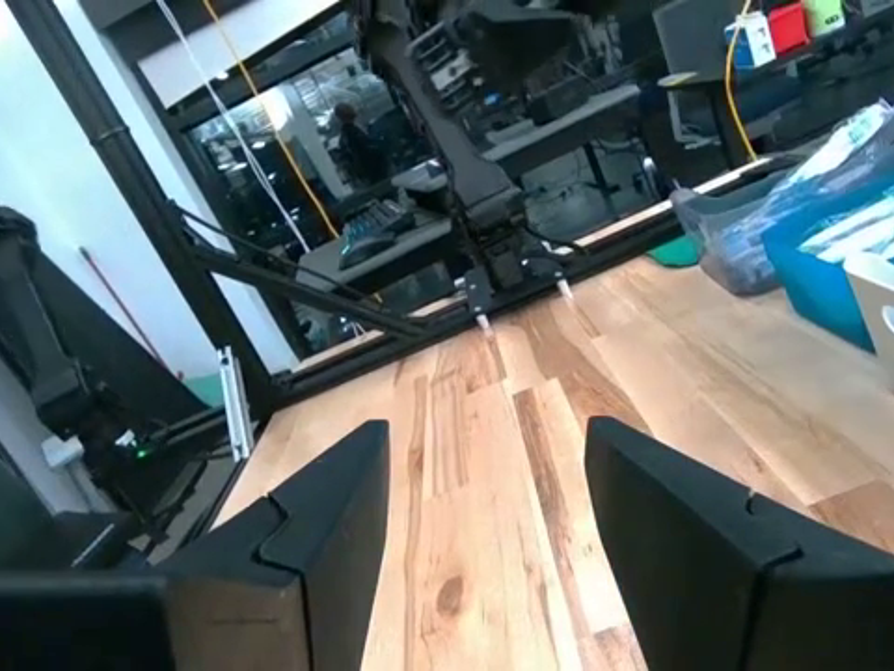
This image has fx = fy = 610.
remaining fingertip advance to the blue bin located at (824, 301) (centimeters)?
29.5 centimeters in the pointing direction.
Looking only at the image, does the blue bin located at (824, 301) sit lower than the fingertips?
No.
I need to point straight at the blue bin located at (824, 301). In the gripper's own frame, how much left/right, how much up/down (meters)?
It's 0.249 meters to the right and 0.066 meters down in the gripper's frame.
